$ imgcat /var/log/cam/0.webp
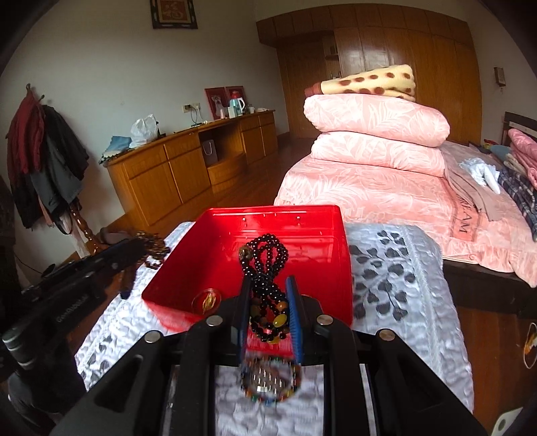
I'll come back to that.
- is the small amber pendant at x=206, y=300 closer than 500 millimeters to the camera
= yes
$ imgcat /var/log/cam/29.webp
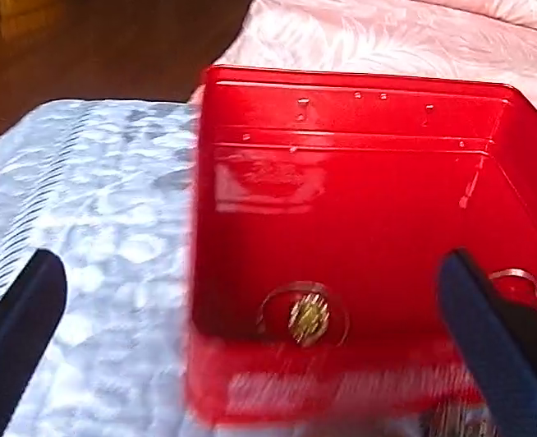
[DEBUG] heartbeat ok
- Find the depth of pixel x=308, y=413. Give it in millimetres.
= 208
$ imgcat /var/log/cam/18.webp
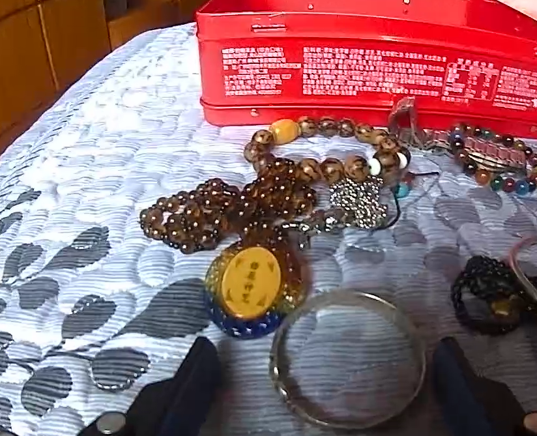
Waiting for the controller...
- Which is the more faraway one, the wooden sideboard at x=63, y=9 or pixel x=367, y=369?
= wooden sideboard at x=63, y=9
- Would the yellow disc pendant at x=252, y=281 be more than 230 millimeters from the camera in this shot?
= no
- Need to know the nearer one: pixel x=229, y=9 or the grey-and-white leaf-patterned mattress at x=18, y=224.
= grey-and-white leaf-patterned mattress at x=18, y=224
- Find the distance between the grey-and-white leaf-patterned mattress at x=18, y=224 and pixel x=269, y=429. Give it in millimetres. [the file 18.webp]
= 159
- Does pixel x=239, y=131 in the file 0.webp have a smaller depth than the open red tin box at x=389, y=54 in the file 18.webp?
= no
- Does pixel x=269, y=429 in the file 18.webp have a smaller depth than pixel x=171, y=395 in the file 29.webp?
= yes
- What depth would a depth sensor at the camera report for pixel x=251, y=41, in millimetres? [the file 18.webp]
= 198
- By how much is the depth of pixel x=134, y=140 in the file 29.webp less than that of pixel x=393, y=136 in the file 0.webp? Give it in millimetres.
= 287
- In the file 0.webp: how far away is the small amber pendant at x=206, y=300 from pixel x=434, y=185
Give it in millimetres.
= 837
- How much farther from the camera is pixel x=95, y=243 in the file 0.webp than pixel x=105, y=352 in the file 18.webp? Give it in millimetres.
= 1013
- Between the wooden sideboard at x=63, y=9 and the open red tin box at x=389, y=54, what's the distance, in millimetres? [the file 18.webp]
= 1670
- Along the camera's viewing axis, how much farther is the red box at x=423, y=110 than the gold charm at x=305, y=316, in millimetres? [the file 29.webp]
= 107
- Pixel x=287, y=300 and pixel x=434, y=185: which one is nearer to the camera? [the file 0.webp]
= pixel x=287, y=300
